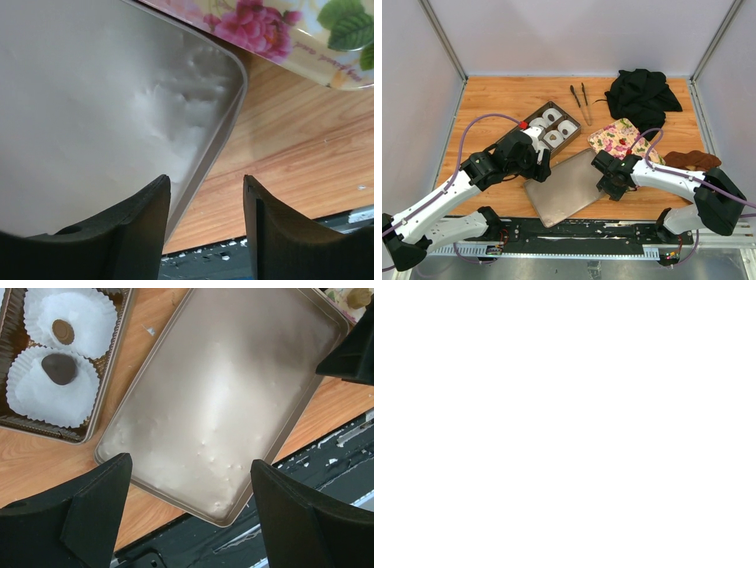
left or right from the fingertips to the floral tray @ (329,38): Right
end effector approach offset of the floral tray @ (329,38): 2.2cm
